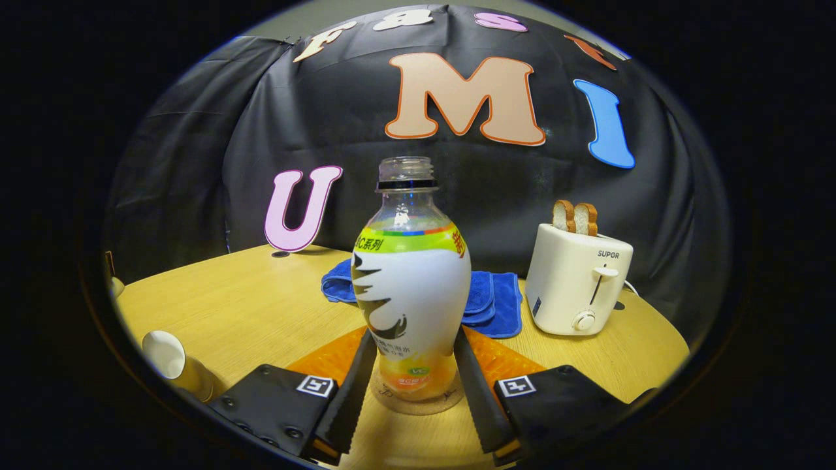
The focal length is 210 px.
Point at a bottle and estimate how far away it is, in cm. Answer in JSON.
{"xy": [410, 256], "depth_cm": 8.2}
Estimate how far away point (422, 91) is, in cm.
32.9
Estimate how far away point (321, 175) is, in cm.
47.1
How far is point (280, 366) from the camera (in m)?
0.131
